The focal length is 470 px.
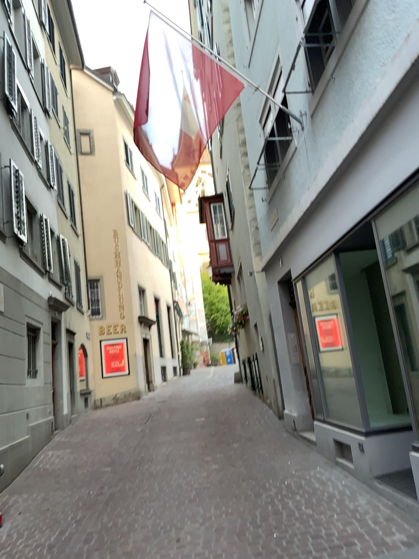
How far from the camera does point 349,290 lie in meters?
4.71

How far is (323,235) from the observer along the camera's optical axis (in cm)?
496

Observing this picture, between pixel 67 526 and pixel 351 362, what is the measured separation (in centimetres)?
324

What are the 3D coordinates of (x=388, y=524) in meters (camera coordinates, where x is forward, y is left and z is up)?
(3.57, -1.36, -1.87)

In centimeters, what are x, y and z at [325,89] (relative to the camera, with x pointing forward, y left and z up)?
(471, -115, 189)

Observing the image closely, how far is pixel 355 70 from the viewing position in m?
3.81

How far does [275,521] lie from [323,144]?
351cm

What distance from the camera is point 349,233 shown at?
4.23 metres

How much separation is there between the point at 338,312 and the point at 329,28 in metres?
2.71

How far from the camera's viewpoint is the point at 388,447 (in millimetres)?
4445

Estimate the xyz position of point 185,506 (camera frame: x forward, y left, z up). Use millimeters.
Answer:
(4652, 247, -2271)

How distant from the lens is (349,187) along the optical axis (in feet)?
13.8

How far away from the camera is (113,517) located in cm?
466

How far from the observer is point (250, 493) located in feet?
15.5

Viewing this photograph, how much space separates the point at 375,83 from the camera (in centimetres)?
331
